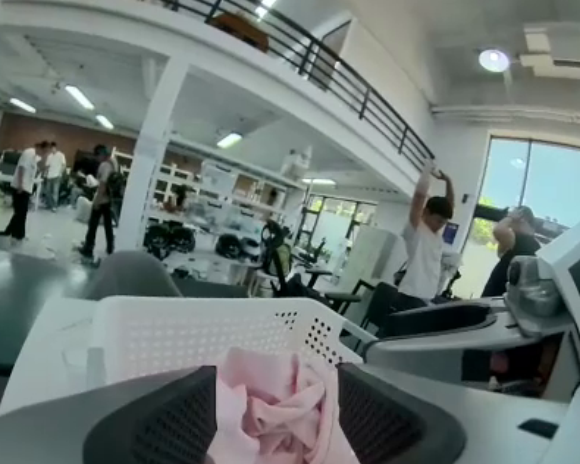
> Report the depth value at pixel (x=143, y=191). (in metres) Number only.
2.04
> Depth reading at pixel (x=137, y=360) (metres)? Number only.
0.22
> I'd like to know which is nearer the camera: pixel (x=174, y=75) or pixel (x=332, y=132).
pixel (x=174, y=75)
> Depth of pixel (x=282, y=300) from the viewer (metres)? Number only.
0.38
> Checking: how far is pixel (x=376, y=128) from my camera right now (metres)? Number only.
3.73
